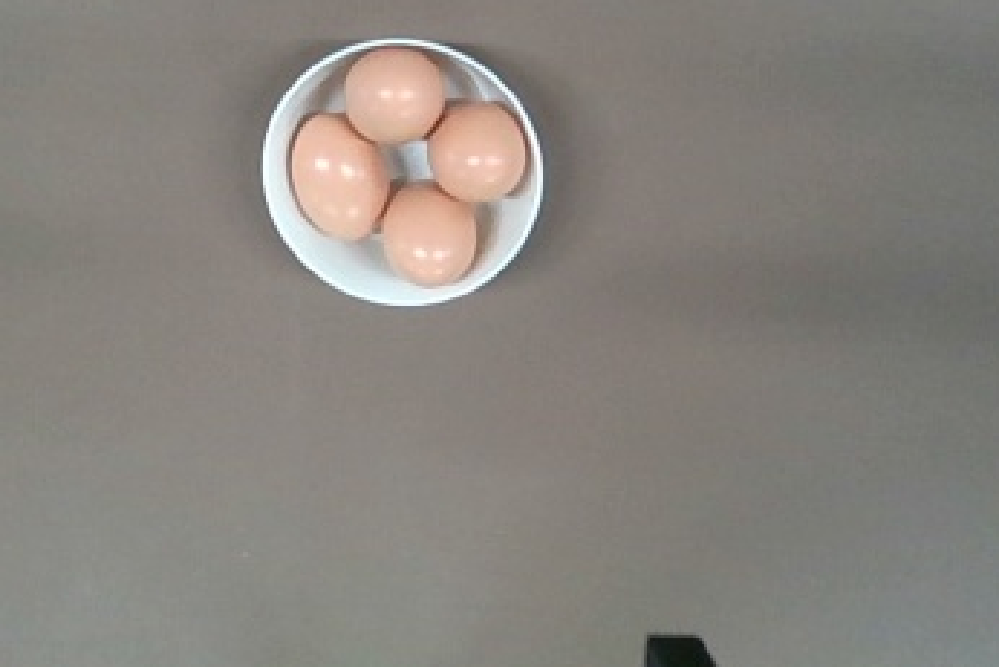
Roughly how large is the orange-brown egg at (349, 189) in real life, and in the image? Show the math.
Physical size ~ 4.9 cm
Edge pixels: (296, 142), (380, 217)
Size in pixels = sqrt((380 - 296)**2 + (217 - 142)**2) = 113 px
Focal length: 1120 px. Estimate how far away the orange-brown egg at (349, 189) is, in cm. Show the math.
Depth = focal length * physical size / size in pixels = 1120 * 4.9 / 113 = 48.6 cm
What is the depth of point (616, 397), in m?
0.555
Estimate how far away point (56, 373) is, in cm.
58.4
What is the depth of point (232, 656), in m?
0.646
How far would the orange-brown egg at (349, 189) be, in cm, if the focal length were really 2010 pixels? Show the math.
Depth = focal length * physical size / size in pixels = 2010 * 4.9 / 113 = 87.2 cm
